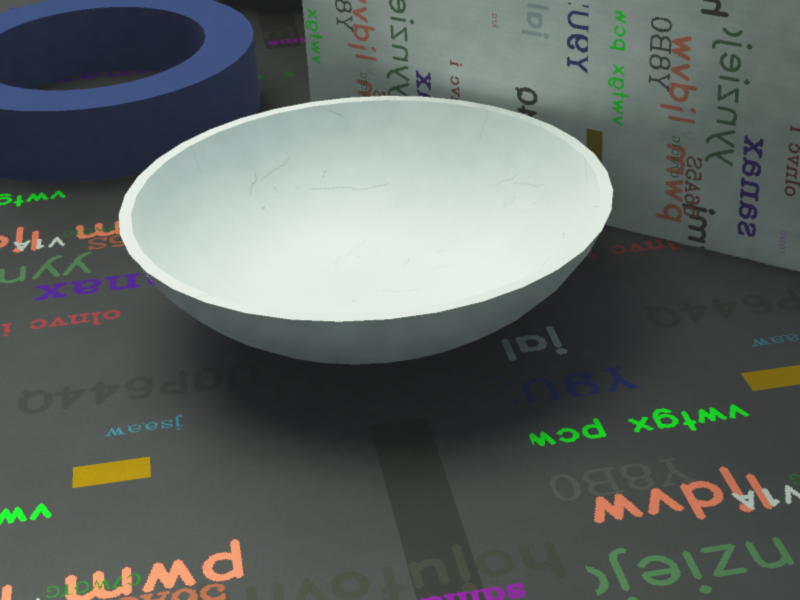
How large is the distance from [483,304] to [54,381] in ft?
0.365

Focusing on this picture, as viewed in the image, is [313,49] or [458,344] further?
[313,49]

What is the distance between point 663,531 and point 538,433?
4.2cm

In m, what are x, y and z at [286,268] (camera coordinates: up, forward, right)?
(0.008, 0.399, -0.031)

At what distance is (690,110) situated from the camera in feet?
1.268

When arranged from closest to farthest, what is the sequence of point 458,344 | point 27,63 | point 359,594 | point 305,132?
point 359,594 < point 458,344 < point 305,132 < point 27,63

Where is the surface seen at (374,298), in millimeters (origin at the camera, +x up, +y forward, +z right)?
(0, 383, -7)

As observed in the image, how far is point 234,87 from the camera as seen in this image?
0.478 m

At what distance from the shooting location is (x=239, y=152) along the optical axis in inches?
16.33

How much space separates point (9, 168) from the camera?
0.462m

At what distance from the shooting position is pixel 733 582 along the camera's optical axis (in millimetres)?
290

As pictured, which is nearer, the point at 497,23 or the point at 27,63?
the point at 497,23

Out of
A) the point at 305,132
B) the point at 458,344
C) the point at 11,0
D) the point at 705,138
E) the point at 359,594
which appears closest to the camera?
the point at 359,594

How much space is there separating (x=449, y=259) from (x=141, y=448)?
0.104 meters

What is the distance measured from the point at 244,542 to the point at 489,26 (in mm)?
171

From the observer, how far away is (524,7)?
1.312ft

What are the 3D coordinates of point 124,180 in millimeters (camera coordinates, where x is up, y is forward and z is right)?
(37, 460, -85)

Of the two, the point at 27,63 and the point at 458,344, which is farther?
the point at 27,63

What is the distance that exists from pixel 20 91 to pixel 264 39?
122 mm

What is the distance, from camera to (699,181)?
15.55 inches

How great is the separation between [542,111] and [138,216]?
116mm

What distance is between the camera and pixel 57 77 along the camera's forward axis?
1.751 feet

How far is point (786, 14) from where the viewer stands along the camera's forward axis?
36.0 centimetres
